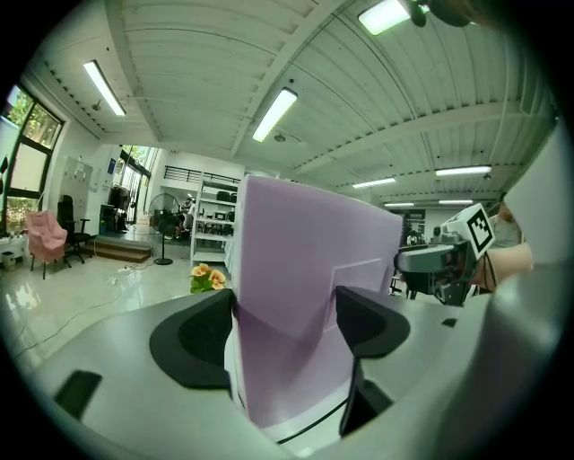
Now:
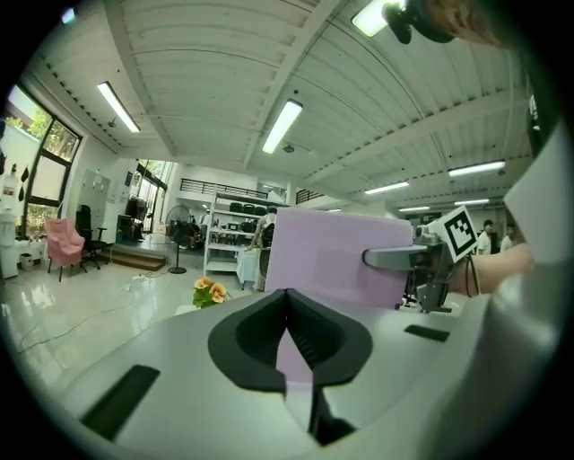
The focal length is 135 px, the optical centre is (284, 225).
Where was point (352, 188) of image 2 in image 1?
[339, 181]
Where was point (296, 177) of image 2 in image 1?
[285, 167]
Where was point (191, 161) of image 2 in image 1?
[177, 147]
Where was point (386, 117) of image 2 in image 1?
[379, 114]
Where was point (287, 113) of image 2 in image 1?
[281, 102]
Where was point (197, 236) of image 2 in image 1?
[183, 226]
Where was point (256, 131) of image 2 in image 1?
[247, 118]
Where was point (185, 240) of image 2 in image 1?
[170, 230]
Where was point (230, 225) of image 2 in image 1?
[216, 215]
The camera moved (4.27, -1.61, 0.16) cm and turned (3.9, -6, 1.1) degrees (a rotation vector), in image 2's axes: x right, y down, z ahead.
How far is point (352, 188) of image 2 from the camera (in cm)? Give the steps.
Same point in image 1: (339, 181)
Lens distortion: small
With the camera's turn undone = (339, 181) rotated by (-3.9, 6, -1.1) degrees = (354, 188)
Disparity in x = 354 - 352 = 2 px, too small to triangulate
Depth by eye ≈ 434.2 cm
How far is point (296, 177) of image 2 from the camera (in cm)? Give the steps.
Same point in image 1: (285, 167)
Lens distortion: small
With the camera's turn undone = (285, 167) rotated by (-3.9, 6, -1.1) degrees = (298, 177)
Disparity in x = 298 - 296 = 2 px, too small to triangulate
Depth by eye ≈ 402.8 cm
